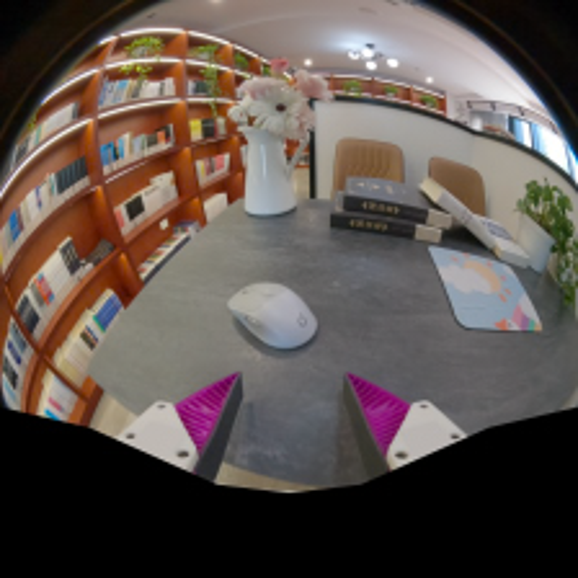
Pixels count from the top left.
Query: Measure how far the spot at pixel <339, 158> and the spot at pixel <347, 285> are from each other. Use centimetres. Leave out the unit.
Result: 109.7
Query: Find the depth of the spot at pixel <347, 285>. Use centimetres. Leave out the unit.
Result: 30.2
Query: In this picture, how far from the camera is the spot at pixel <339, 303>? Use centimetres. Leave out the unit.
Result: 27.7
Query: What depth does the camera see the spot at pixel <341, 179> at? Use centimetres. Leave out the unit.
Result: 115.2
